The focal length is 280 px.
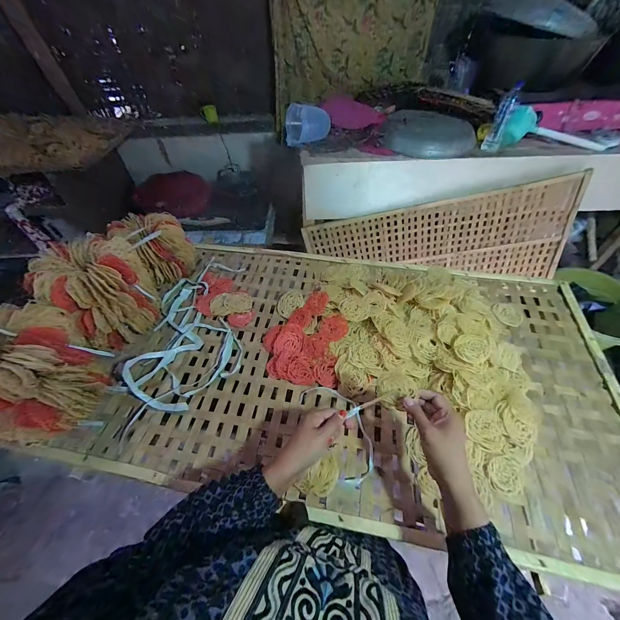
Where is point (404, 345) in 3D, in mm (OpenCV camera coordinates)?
(200, 75, 585)

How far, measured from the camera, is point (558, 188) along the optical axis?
120.3cm

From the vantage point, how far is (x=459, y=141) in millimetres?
1168

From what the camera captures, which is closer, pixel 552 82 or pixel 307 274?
pixel 307 274

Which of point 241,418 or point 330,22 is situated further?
point 330,22

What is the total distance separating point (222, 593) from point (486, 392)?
1.707 ft

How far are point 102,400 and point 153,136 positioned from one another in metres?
2.018

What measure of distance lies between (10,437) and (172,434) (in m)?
0.263

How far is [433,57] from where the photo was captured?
154.6 centimetres

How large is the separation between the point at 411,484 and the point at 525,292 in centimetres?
59.9

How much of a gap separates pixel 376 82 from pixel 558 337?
163.3cm

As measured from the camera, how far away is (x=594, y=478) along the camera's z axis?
48.1 centimetres

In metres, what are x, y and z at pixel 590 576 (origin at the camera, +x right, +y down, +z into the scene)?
(0.412, 0.392, 0.405)

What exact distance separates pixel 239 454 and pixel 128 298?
394 millimetres

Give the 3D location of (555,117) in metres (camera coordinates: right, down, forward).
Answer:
(1.122, -0.880, 1.262)

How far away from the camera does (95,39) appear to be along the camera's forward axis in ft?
4.878

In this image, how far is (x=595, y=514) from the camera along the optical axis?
1.489 feet

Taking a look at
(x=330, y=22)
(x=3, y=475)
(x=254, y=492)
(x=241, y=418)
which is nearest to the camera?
(x=254, y=492)

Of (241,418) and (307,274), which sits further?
(307,274)

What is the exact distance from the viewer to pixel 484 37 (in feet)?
4.288

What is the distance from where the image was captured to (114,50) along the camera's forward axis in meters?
1.557

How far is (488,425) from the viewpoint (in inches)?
19.97

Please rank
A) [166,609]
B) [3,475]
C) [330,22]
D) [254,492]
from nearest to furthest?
[166,609]
[254,492]
[330,22]
[3,475]
